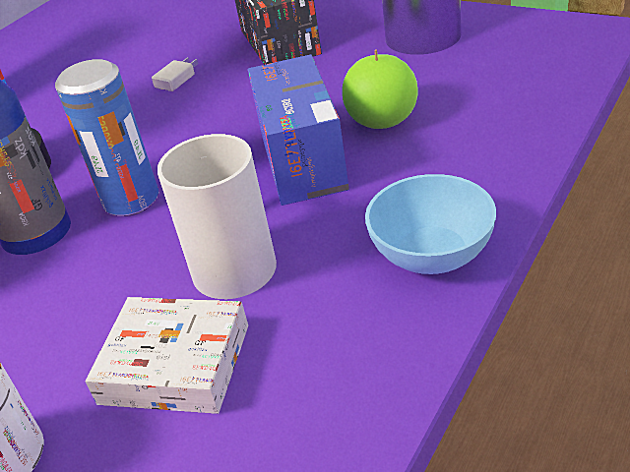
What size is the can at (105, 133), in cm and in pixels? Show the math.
Physical size: about 13.9 cm
Edge pixels: (82, 62), (132, 214)
Size in pixels = sqrt((132 - 82)^2 + (214 - 62)^2) = 160 px
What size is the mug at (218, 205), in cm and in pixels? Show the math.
Physical size: about 12.7 cm
Edge pixels: (196, 137), (247, 294)
Size in pixels = sqrt((247 - 196)^2 + (294 - 137)^2) = 165 px
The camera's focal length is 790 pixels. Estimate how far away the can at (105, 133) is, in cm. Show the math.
Distance = focal length * physical size / size in pixels = 790 * 13.9 / 160 = 68.6 cm
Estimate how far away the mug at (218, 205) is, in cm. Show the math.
Distance = focal length * physical size / size in pixels = 790 * 12.7 / 165 = 60.8 cm
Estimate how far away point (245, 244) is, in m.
0.589
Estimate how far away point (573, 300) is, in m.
1.834
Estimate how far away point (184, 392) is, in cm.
52.3
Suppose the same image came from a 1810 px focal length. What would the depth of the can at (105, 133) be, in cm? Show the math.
Distance = focal length * physical size / size in pixels = 1810 * 13.9 / 160 = 157.2 cm
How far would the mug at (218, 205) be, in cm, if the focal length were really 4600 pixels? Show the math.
Distance = focal length * physical size / size in pixels = 4600 * 12.7 / 165 = 354.1 cm
